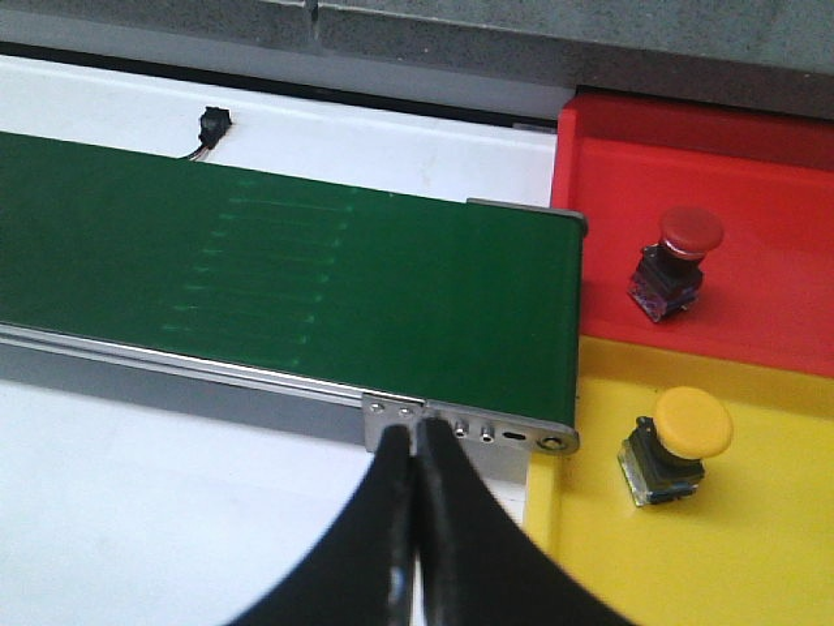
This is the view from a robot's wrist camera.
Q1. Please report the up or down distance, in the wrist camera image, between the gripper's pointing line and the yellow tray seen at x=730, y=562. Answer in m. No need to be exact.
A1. down 0.19

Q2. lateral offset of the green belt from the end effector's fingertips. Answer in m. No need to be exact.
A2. left 0.08

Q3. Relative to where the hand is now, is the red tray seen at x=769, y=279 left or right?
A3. right

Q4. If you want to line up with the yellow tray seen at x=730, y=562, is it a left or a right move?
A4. right

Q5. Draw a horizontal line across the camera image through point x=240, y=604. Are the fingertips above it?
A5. yes

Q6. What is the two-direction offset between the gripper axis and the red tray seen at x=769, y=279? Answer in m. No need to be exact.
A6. right 0.25; down 0.08

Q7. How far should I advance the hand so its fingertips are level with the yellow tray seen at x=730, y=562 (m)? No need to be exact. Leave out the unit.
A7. 0.18

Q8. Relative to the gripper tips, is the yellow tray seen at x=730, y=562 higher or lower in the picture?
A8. lower

